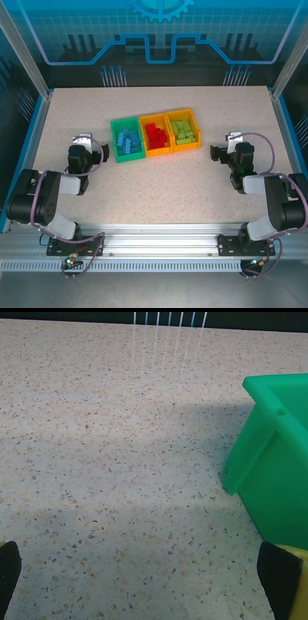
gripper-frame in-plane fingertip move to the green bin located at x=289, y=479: Right: 8.1 cm and up: 0.5 cm
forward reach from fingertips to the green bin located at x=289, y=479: 5.0 cm
